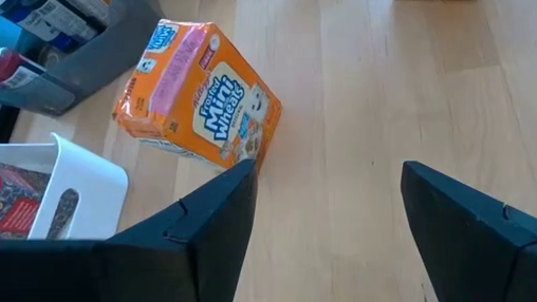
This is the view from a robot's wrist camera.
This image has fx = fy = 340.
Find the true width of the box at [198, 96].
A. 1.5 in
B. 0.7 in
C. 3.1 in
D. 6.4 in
C. 3.1 in
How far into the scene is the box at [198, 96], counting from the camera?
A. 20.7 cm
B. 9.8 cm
A. 20.7 cm
